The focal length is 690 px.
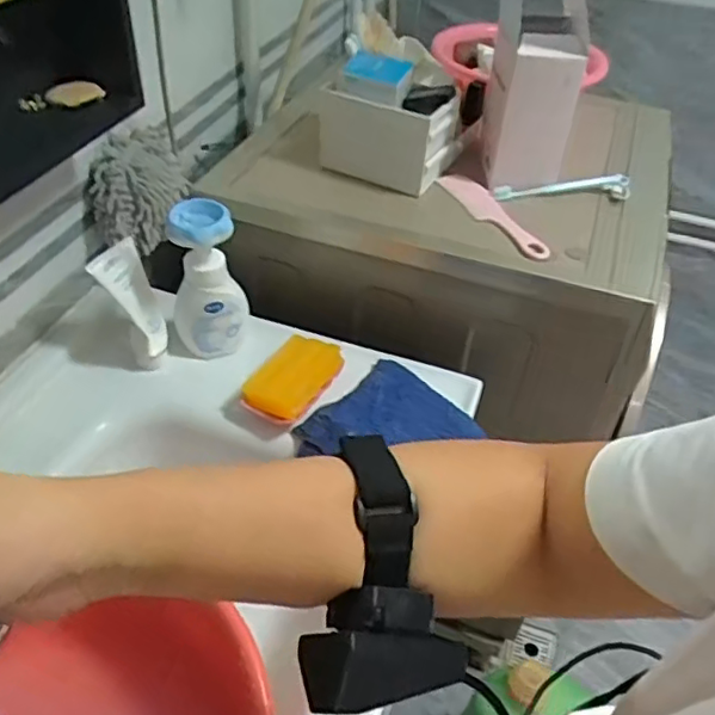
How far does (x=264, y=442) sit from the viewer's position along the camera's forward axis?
2.516ft

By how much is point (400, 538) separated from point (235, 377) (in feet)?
1.901

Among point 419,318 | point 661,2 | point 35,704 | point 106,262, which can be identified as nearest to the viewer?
point 35,704

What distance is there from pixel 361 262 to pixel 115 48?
366 mm

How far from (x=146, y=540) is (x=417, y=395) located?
0.554 m

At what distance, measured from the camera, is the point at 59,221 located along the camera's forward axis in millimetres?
795

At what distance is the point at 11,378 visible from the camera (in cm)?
74.1

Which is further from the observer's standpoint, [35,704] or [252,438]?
[252,438]

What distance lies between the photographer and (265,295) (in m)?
0.967

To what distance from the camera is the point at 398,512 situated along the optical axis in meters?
0.296

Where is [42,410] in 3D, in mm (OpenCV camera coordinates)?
(-334, 56, 727)

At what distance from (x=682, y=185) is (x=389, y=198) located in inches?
54.18

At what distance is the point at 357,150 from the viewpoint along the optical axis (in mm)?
1128

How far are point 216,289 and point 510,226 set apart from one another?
1.221 ft

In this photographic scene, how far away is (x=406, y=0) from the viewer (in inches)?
67.22

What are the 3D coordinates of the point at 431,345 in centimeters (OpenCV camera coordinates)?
(10.4, -1.7, 96.2)

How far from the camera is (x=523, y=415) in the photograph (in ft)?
3.205

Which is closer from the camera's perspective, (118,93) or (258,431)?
(118,93)

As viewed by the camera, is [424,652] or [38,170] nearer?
[424,652]

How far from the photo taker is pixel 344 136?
1106 mm

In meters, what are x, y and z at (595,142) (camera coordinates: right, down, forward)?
(0.353, -0.319, 1.018)

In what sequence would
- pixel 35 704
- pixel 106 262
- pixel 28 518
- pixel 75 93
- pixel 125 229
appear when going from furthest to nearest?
pixel 125 229
pixel 106 262
pixel 75 93
pixel 35 704
pixel 28 518

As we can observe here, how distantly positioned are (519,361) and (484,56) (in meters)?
0.504
